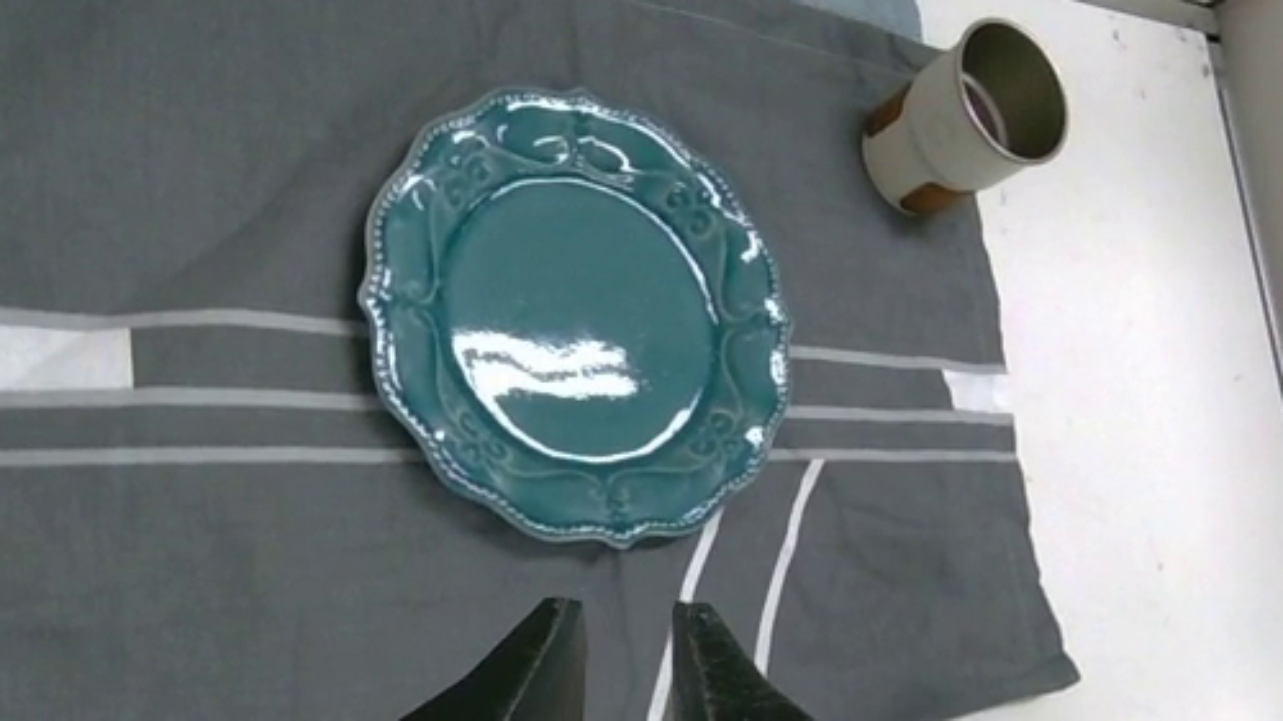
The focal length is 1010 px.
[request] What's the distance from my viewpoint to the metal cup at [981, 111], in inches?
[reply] 21.2 in
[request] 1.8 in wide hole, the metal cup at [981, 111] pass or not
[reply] No
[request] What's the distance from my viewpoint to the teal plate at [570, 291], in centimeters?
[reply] 44.8 cm
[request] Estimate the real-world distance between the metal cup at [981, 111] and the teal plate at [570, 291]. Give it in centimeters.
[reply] 25.9 cm
